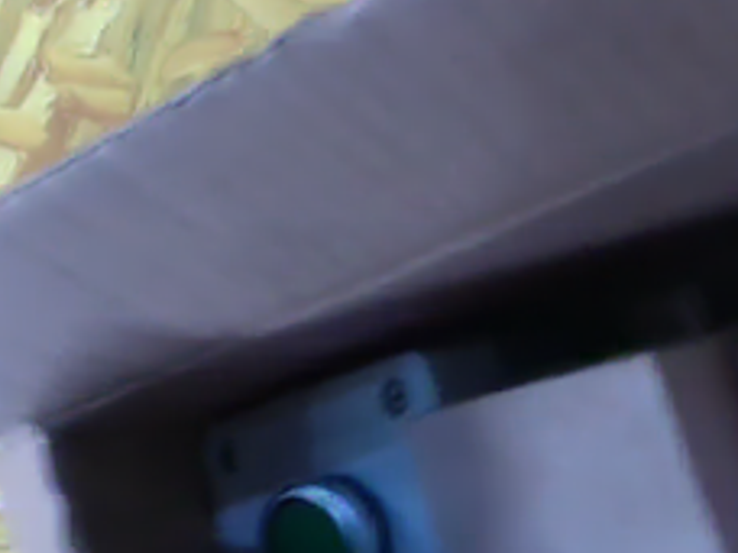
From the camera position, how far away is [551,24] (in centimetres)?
19.5

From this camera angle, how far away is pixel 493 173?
8.67 inches

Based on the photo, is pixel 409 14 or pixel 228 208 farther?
pixel 228 208

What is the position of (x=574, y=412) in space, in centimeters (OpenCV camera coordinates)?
(3.7, 2.5, 26.9)

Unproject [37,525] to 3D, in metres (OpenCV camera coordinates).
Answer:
(-0.070, 0.052, 0.304)

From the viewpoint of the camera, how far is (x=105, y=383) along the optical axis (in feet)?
0.895

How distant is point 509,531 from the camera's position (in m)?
0.280

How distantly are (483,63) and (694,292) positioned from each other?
0.510 ft

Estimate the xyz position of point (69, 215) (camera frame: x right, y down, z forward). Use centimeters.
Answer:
(-4.7, -1.0, 22.8)

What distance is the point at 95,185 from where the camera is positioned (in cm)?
22.2

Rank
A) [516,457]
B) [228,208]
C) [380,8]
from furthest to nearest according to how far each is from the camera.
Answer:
1. [516,457]
2. [228,208]
3. [380,8]

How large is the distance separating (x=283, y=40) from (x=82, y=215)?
0.165 feet

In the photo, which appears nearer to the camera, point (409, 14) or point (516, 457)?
point (409, 14)

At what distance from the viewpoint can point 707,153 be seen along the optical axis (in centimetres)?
22.2

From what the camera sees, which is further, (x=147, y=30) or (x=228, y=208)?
(x=147, y=30)

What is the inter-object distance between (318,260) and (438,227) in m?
0.021

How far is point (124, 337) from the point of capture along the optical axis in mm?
259

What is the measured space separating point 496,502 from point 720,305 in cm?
9.1

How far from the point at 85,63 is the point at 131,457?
174mm

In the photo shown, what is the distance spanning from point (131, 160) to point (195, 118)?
0.046ft

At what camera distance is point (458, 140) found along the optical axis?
8.41 inches

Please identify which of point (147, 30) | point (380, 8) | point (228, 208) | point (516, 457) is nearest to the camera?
point (380, 8)

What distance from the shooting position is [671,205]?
0.261 meters
